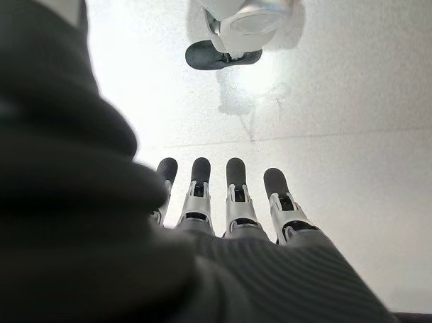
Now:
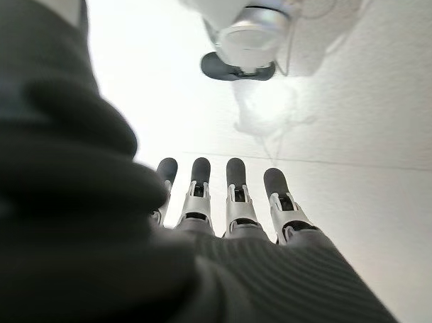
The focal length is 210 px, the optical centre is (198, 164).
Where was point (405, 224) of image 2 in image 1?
[394, 181]
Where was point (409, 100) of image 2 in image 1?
[390, 65]
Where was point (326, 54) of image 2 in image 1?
[309, 28]
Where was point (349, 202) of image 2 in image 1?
[342, 169]
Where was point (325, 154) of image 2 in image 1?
[316, 128]
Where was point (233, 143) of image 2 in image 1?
[225, 131]
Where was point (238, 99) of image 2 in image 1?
[224, 85]
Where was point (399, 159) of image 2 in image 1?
[384, 123]
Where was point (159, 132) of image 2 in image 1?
[145, 131]
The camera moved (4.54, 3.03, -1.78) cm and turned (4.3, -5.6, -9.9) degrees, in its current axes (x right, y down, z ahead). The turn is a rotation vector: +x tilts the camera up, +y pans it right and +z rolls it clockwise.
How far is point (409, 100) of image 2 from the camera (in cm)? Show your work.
Match in image 1: (390, 65)
Lens distortion: small
With the camera's turn undone = (390, 65) rotated by (-4.3, 5.6, 9.9) degrees = (440, 113)
Disparity in x = 440 - 409 = 31 px
Pixels from centre = 440 - 198 = 242 px
Depth = (focal length * move right - pixels from centre * move ahead) / disparity = (210 * 4.54 - 242 * (-1.78)) / 31 = (953.4 - (-430.76)) / 31 = 1384.16 / 31 = 44.7 cm
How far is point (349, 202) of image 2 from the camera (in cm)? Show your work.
Match in image 1: (342, 169)
Lens distortion: small
With the camera's turn undone = (342, 169) rotated by (-4.3, 5.6, 9.9) degrees = (371, 215)
Disparity in x = 371 - 349 = 22 px
Pixels from centre = 371 - 198 = 173 px
Depth = (focal length * move right - pixels from centre * move ahead) / disparity = (210 * 4.54 - 173 * (-1.78)) / 22 = (953.4 - (-307.94)) / 22 = 1261.34 / 22 = 57.3 cm
